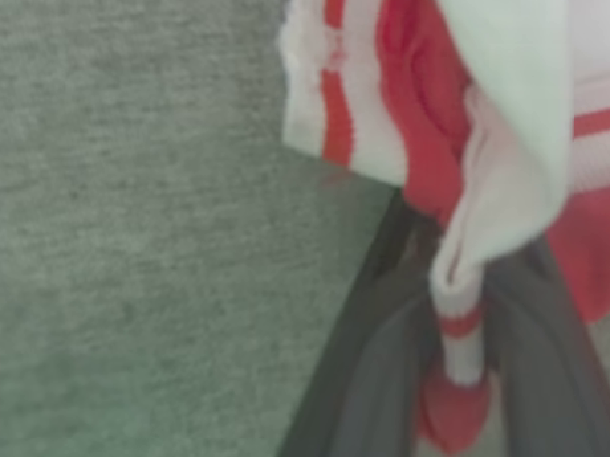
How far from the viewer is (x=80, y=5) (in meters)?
0.09

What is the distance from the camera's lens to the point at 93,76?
0.10 m

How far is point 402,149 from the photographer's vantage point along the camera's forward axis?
0.286 ft

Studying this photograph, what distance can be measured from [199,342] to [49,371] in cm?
2.0

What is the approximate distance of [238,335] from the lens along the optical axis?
0.10m

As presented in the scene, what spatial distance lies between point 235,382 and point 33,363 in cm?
2.7

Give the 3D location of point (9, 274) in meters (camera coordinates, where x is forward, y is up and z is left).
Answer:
(0.102, -0.005, 0.039)

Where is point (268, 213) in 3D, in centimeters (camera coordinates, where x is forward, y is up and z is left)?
(10.0, 0.2, 0.5)

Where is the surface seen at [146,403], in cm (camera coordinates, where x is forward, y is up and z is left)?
(10.8, -2.5, 2.2)

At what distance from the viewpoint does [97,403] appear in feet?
0.35

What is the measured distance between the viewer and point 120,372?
4.20 inches

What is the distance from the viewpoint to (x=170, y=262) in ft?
0.34

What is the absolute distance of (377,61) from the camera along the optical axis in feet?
0.29

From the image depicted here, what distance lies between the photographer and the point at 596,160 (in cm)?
9.1

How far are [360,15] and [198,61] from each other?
0.076 feet

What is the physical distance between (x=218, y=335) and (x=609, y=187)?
63 mm
